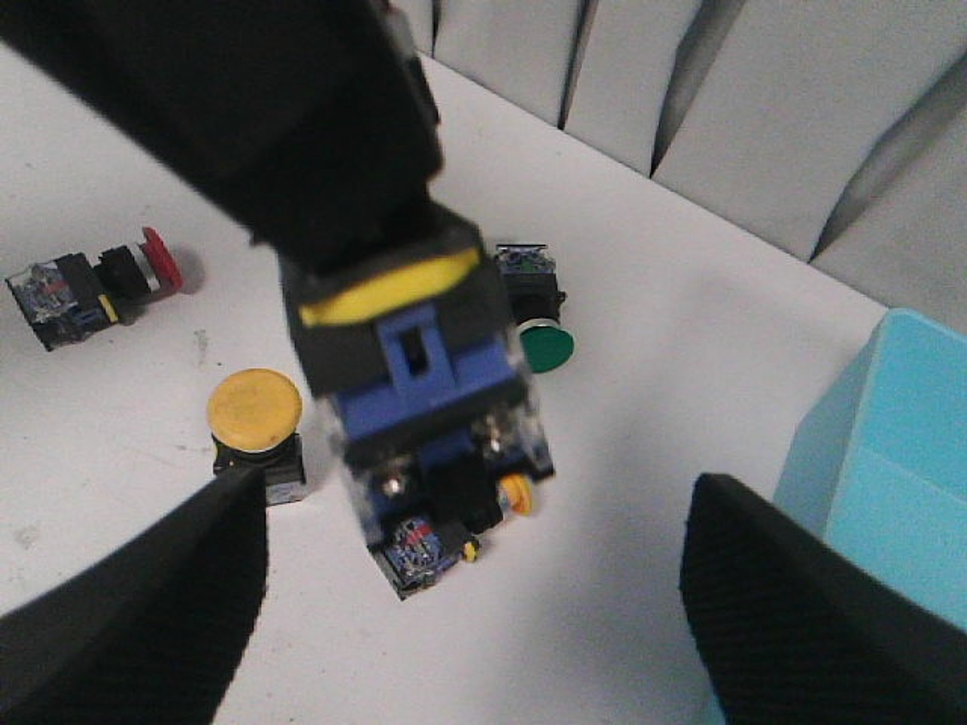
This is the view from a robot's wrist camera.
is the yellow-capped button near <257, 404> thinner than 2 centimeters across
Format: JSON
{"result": false}
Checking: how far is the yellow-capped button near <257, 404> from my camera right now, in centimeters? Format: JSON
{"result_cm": 32.7}
